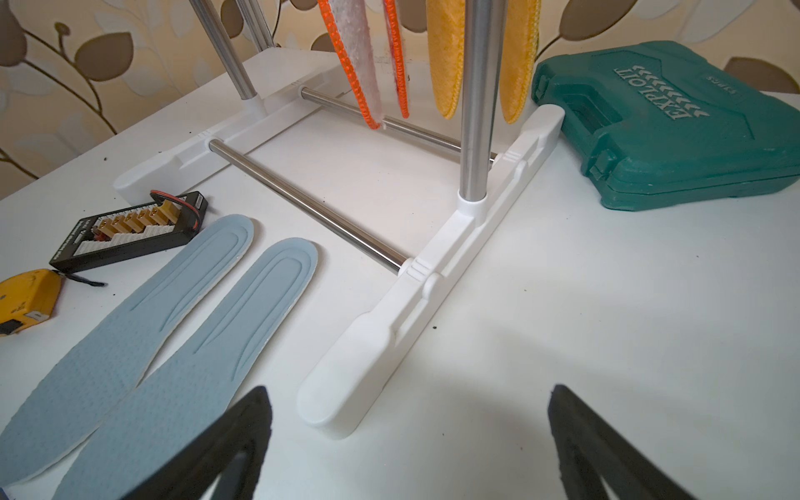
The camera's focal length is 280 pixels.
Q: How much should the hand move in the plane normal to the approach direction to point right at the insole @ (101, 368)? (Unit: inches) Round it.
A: 10 inches to the left, 4 inches down
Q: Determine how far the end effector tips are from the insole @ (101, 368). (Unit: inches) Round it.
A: Approx. 12 inches
